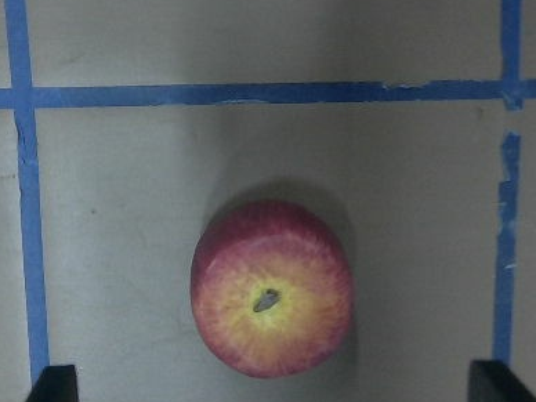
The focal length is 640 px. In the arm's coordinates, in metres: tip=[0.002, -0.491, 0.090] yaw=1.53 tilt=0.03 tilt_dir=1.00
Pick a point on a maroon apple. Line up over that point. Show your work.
Maroon apple: pixel (272, 286)
Going straight down, the gripper lands at: (246, 263)
Offset right in the picture ≈ 0.010 m
Offset up in the picture ≈ -0.010 m
Picture right, in the arm's axes = (cos(yaw), sin(yaw)) = (cos(1.53), sin(1.53)) = (0.041, 0.999)
Picture up, in the arm's axes = (-sin(yaw), cos(yaw)) = (-0.999, 0.041)
Move = offset right · picture right + offset up · picture up = 0.010 · (0.041, 0.999) + (-0.010) · (-0.999, 0.041) = (0.010, 0.010) m
Goal = tip + move = (0.002, -0.491) + (0.010, 0.010) = (0.012, -0.481) m
Length of the move = √(0.010² + 0.010²) = 0.014 m
Lined up to begin with (within 0.02 m)? 0.014 < 0.02, so yes
